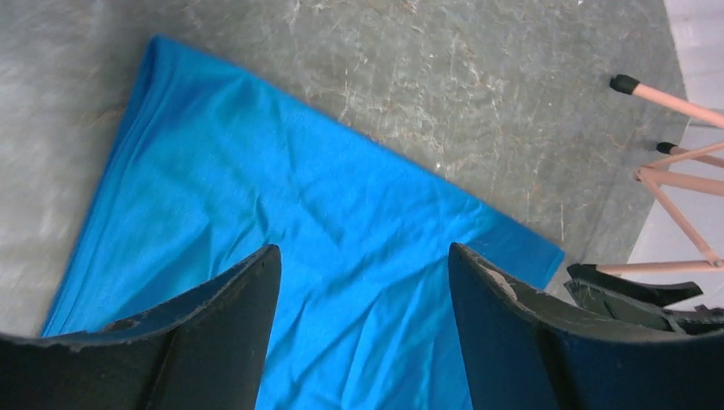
Seen from the camera, pixel column 135, row 181 lies at a depth of 17.1 cm.
Pixel column 516, row 86 sits 32.8 cm from the camera.
The estimated depth of pixel column 205, row 335 from the camera is 8.1 cm.
Pixel column 531, row 205 sits 40.9 cm from the camera.
The 3D distance between pixel column 660, row 61 and pixel column 448, row 110 comes to 45.7 cm.
